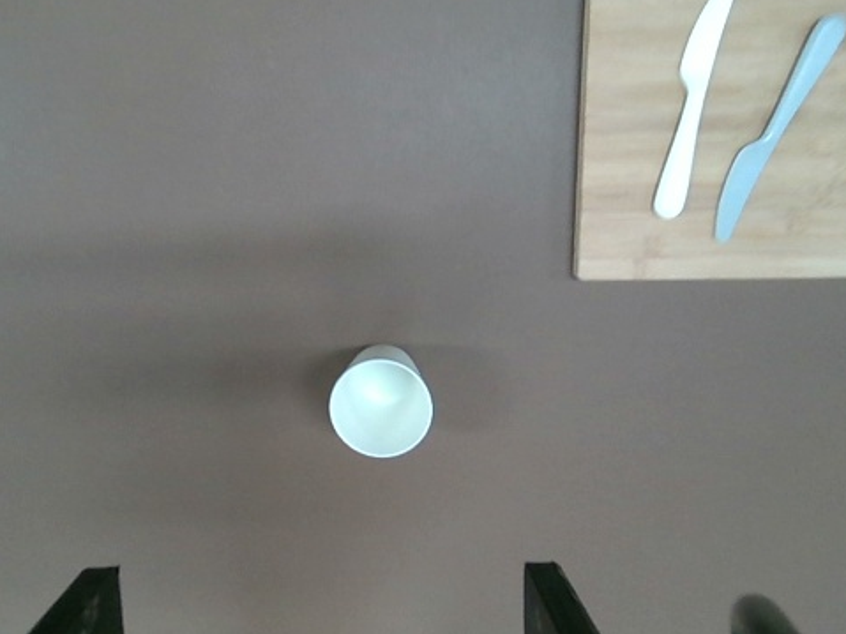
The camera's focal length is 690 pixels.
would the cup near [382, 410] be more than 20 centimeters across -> No
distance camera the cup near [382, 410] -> 55.3 centimeters
